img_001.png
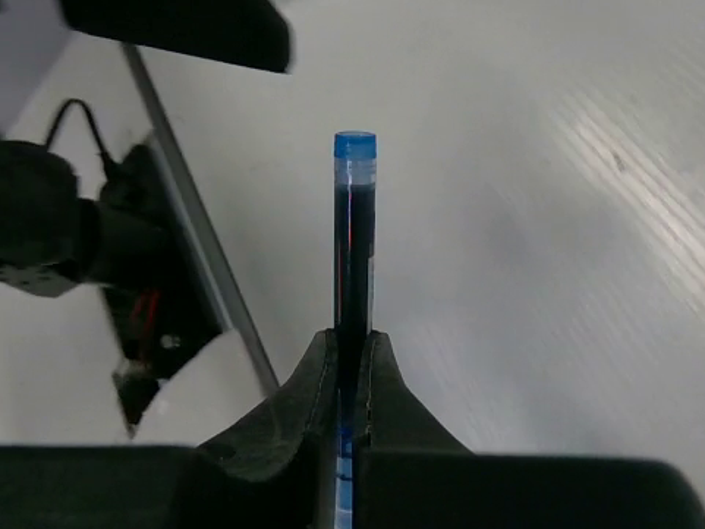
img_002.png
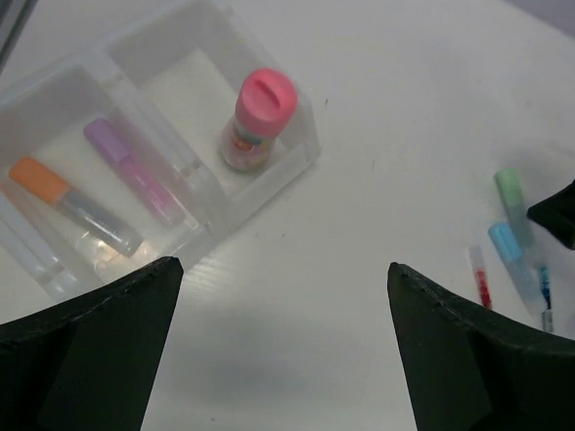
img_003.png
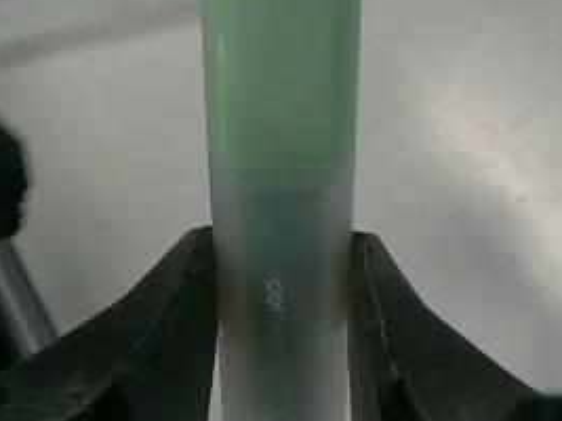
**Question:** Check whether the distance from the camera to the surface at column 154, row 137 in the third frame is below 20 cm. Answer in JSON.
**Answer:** {"estimate": false}

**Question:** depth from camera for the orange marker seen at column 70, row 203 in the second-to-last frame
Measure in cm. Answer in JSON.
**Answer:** {"estimate_cm": 33.3}

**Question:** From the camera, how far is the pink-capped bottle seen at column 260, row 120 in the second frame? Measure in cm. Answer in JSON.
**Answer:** {"estimate_cm": 27.6}

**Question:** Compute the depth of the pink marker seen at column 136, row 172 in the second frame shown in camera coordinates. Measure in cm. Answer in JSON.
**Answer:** {"estimate_cm": 34.9}

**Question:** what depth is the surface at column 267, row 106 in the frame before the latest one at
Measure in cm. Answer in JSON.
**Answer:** {"estimate_cm": 27.3}

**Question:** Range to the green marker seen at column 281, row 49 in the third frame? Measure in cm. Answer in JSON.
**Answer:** {"estimate_cm": 11.8}

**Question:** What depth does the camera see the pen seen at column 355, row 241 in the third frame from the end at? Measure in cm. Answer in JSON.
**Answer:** {"estimate_cm": 13.2}

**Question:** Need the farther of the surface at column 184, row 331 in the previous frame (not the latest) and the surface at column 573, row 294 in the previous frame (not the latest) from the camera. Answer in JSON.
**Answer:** {"estimate": "surface at column 573, row 294 in the previous frame (not the latest)"}

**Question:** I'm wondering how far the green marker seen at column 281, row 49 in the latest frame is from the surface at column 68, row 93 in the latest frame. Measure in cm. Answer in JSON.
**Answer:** {"estimate_cm": 45.4}

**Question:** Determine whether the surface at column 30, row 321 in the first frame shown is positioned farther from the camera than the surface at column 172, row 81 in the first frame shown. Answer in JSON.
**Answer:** {"estimate": true}

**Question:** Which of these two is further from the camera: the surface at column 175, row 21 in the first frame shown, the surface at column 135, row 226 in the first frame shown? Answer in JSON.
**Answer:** {"estimate": "surface at column 135, row 226 in the first frame shown"}

